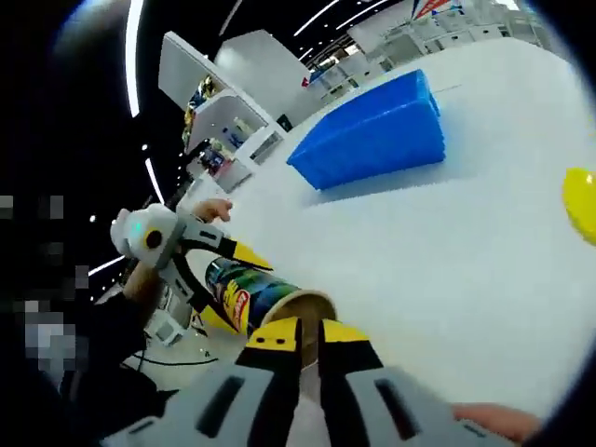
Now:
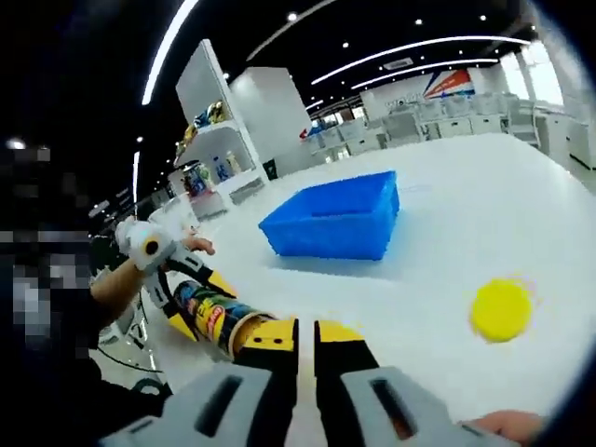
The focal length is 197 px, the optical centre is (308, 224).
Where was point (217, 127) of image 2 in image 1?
[214, 100]
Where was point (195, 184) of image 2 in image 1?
[212, 161]
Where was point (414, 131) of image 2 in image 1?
[417, 51]
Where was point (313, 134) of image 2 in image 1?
[314, 79]
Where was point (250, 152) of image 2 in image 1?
[257, 112]
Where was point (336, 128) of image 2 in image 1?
[336, 67]
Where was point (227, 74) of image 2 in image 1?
[207, 54]
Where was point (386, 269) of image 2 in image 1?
[450, 169]
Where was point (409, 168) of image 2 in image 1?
[428, 76]
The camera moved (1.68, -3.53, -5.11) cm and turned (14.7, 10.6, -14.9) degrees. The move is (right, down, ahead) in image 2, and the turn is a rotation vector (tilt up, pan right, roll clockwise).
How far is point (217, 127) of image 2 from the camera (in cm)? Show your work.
In image 1: (214, 100)
Lens distortion: too large to triangulate
Depth by eye ≈ 104.5 cm
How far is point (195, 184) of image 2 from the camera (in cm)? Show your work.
In image 1: (212, 161)
Lens distortion: too large to triangulate
Depth by eye ≈ 126.5 cm
